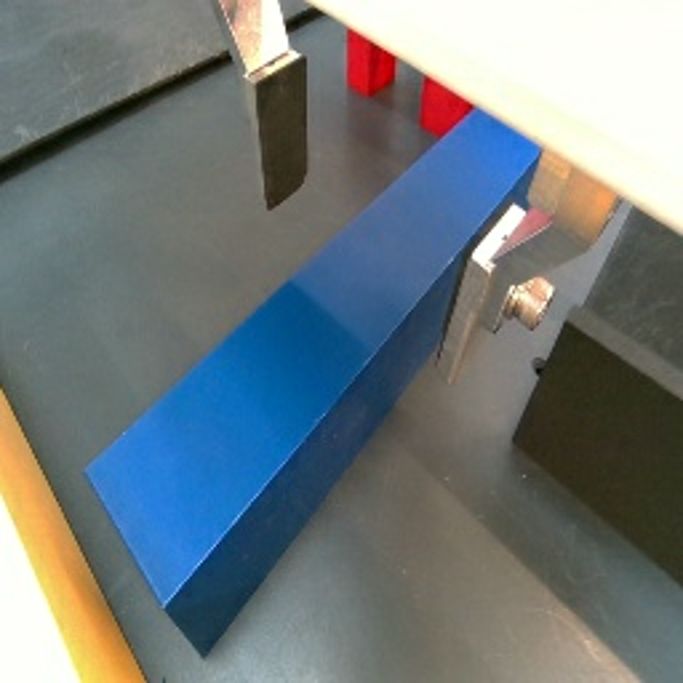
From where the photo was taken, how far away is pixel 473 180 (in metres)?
0.169

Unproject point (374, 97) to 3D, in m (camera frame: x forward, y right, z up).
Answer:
(0.284, 0.028, 0.127)

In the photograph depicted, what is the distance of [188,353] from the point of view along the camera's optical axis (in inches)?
6.79

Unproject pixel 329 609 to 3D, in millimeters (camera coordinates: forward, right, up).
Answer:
(123, -1, -59)

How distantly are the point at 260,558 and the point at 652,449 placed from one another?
0.111 meters

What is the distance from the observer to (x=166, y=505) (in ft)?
0.332

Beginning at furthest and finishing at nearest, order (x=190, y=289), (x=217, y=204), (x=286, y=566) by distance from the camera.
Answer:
(x=217, y=204), (x=190, y=289), (x=286, y=566)

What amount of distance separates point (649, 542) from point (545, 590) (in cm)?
3.4

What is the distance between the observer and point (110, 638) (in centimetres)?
10.2

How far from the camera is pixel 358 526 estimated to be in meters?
0.136

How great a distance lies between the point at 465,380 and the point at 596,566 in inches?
2.46

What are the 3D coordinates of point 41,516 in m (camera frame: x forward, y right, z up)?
(0.105, -0.074, -0.033)

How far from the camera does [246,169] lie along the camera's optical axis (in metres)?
0.240

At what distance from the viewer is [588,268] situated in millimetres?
197

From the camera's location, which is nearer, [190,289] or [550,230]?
[550,230]

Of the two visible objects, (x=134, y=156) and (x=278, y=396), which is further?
(x=134, y=156)

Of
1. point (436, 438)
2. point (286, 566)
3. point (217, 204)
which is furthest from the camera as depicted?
point (217, 204)

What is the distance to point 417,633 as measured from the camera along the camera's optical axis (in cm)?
12.0

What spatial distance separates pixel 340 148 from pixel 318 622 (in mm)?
198

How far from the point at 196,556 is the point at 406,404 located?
9.0 centimetres

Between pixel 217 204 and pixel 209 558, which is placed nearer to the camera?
pixel 209 558

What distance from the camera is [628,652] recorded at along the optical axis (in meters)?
0.117

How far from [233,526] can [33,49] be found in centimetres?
26.0
